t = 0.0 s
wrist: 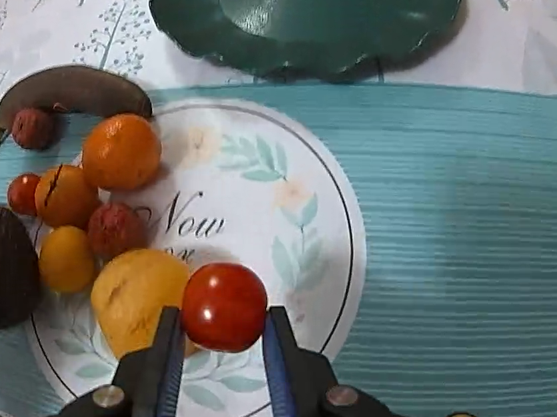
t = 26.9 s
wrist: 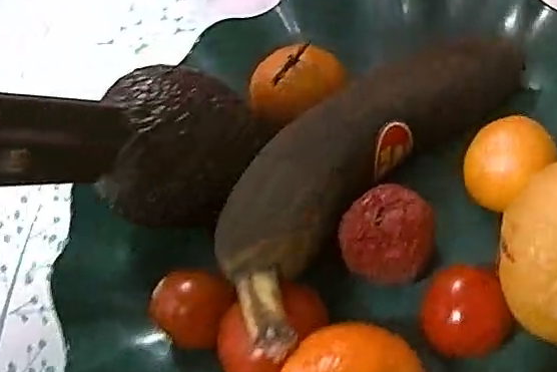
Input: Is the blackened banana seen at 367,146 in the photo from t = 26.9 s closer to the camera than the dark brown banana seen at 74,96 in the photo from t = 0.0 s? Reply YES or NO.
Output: YES
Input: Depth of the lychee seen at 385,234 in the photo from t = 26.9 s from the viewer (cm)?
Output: 18.5 cm
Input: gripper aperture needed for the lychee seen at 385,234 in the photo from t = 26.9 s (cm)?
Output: 3.0 cm
